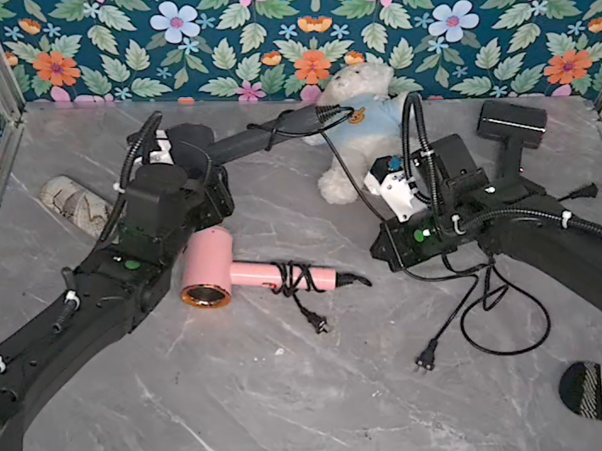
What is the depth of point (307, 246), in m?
1.031
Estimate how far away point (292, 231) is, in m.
1.042
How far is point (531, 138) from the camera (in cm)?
112.2
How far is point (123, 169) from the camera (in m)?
0.647
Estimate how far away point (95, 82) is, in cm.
122.2
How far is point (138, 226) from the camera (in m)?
0.658
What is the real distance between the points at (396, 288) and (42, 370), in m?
0.613
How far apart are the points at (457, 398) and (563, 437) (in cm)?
14.4
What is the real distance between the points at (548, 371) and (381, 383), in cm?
24.0
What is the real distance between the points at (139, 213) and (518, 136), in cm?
74.9
